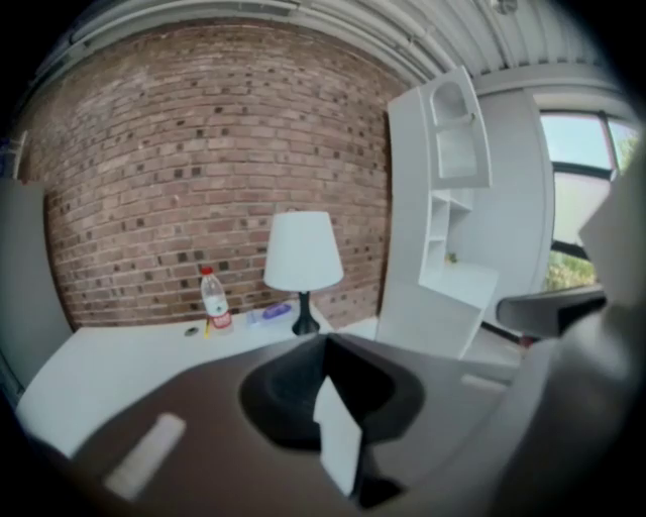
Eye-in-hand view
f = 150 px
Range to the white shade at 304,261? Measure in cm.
32.6
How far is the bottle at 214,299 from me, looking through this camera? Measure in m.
0.374
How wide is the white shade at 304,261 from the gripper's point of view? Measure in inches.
6.6
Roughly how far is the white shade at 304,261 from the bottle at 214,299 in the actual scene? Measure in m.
0.299
